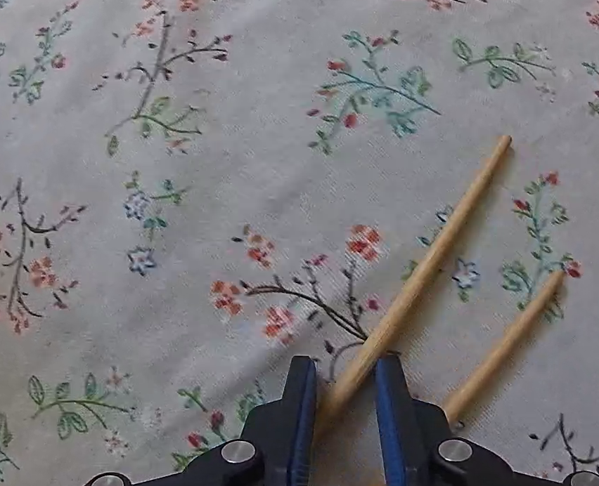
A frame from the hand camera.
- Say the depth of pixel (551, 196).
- Looks like 0.136 m.
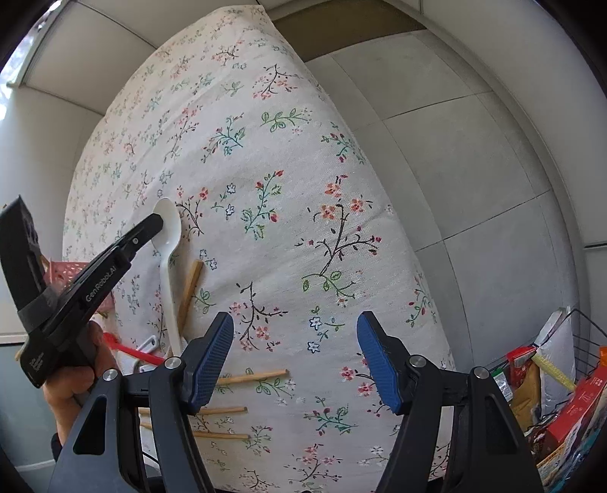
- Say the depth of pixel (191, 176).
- Looks like 0.201 m.
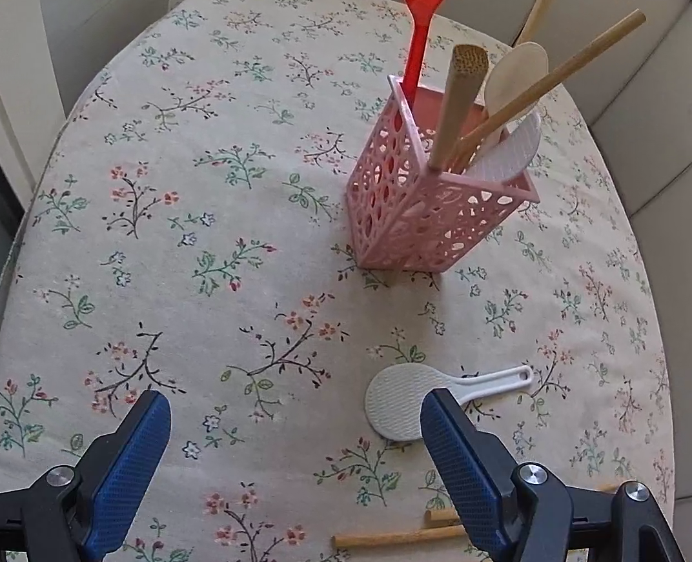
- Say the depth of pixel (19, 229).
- Looks like 0.192 m.
